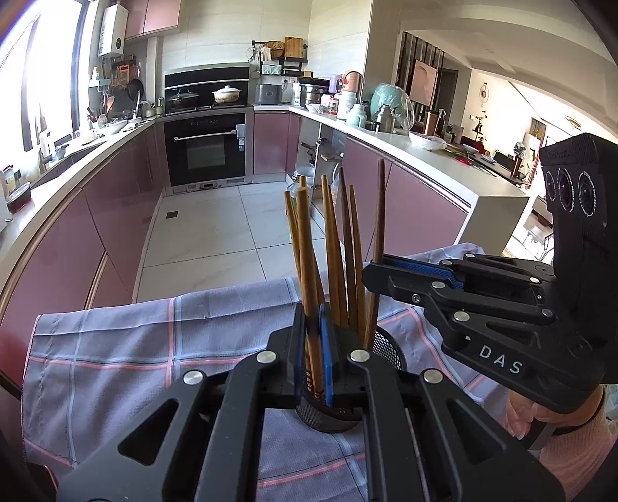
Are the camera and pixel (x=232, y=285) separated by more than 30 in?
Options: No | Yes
Yes
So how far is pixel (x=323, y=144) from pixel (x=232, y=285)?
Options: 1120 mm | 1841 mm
1120 mm
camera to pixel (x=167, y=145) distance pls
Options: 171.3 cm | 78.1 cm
171.3 cm
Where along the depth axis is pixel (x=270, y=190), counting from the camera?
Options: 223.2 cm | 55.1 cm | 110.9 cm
223.2 cm
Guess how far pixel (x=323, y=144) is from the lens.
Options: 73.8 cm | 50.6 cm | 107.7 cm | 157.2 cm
157.2 cm
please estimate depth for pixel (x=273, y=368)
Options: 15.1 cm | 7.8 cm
7.8 cm
